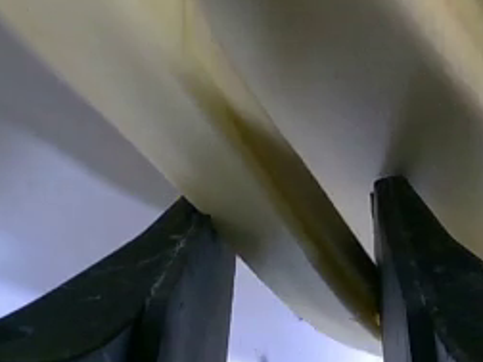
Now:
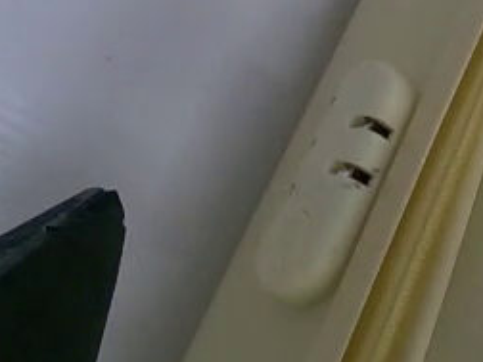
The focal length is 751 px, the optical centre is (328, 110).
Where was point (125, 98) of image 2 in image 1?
out of view
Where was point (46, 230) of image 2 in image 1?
on the gripper
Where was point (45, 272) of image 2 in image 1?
on the gripper
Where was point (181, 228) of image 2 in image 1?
out of view
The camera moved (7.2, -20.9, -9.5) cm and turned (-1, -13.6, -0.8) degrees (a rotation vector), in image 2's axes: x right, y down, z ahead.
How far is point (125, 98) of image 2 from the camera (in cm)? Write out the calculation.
In image 1: out of view, so can't triangulate
Depth ≈ 26.3 cm
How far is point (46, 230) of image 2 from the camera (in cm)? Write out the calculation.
In image 1: it moves with the camera, so can't triangulate
Depth ≈ 11.4 cm
